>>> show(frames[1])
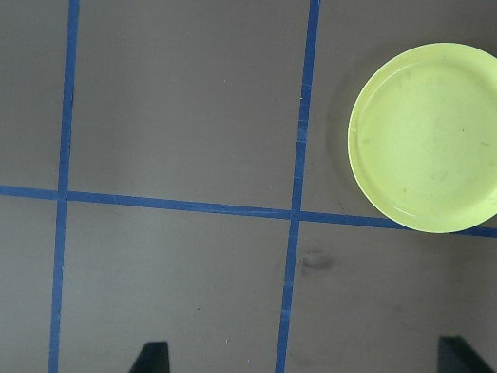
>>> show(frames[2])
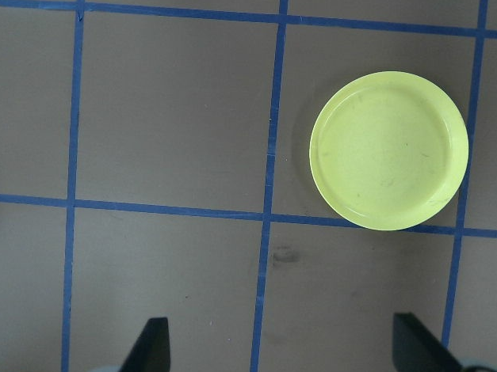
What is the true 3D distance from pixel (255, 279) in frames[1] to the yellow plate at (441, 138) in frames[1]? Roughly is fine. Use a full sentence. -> As the crow flies, pixel (255, 279) in frames[1] to the yellow plate at (441, 138) in frames[1] is 24 cm.
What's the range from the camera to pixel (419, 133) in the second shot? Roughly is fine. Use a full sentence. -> Pixel (419, 133) in the second shot appears at a camera distance of 44 cm.
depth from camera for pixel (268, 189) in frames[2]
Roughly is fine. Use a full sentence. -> The estimated depth of pixel (268, 189) in frames[2] from the camera is 45 cm.
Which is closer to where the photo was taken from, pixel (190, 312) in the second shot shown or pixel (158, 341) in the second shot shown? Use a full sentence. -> Between pixel (190, 312) in the second shot shown and pixel (158, 341) in the second shot shown, the one closer to the camera is pixel (158, 341) in the second shot shown.
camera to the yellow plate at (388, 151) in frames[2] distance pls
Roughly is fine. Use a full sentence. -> The yellow plate at (388, 151) in frames[2] sits 44 cm from the camera.
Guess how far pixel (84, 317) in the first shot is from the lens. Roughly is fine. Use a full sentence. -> The camera sees pixel (84, 317) in the first shot at a depth of 48 cm.
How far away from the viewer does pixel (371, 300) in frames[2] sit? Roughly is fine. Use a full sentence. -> Pixel (371, 300) in frames[2] lies at roughly 46 cm from the camera.
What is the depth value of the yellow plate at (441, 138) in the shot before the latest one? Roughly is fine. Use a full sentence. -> Looking through the camera, the yellow plate at (441, 138) in the shot before the latest one is about 44 cm away.
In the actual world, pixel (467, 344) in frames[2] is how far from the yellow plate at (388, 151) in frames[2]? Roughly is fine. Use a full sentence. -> Between pixel (467, 344) in frames[2] and the yellow plate at (388, 151) in frames[2], the distance is 27 cm.
